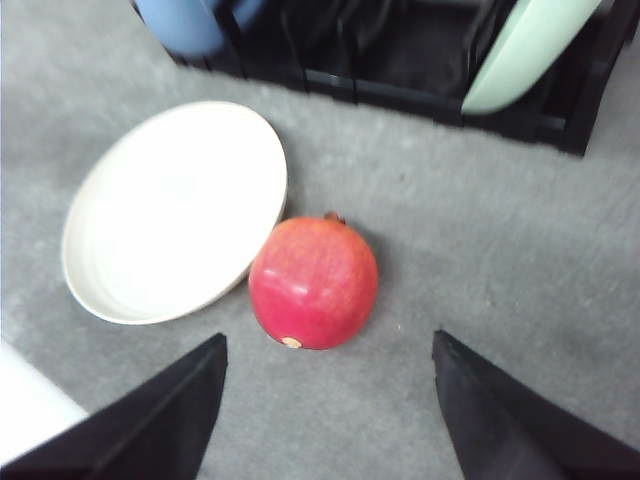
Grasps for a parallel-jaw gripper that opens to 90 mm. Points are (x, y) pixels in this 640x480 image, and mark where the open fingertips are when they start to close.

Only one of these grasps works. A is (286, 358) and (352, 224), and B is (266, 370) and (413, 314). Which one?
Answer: A

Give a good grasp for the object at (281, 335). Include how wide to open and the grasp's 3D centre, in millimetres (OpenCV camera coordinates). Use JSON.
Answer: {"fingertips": [[259, 340], [370, 235]], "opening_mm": 90, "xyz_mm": [-8, 29, 268]}

